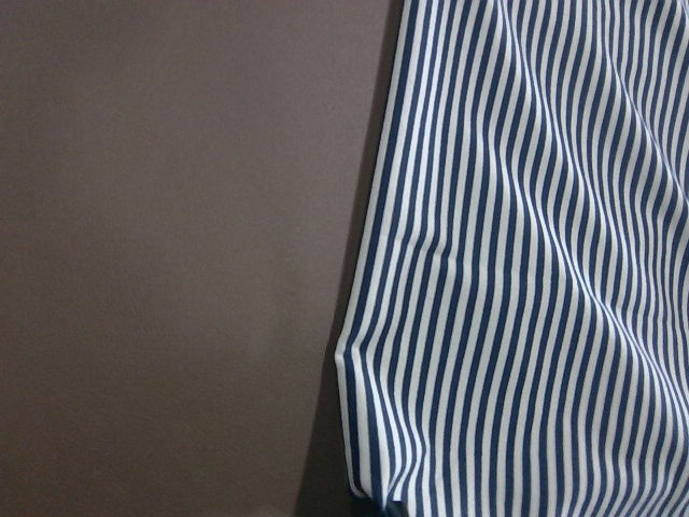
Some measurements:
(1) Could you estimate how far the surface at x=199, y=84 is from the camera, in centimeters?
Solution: 17.1 centimeters.
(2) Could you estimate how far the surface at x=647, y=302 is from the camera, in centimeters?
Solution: 22.8 centimeters.
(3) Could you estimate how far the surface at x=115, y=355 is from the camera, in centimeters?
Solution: 15.0 centimeters.
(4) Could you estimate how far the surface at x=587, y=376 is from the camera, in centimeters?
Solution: 20.7 centimeters.
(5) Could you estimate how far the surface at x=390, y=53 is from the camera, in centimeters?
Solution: 20.1 centimeters.
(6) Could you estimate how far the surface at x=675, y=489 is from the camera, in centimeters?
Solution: 21.2 centimeters.
